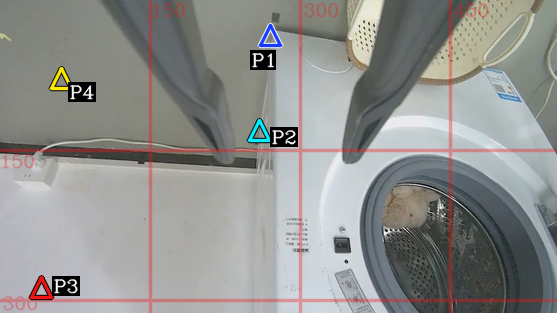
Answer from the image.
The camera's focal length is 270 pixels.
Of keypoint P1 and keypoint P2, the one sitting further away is keypoint P2.
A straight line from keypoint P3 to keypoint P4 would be 55.4 centimeters long.
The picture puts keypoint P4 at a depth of 72.1 centimeters.
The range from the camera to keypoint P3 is 72.2 centimeters.
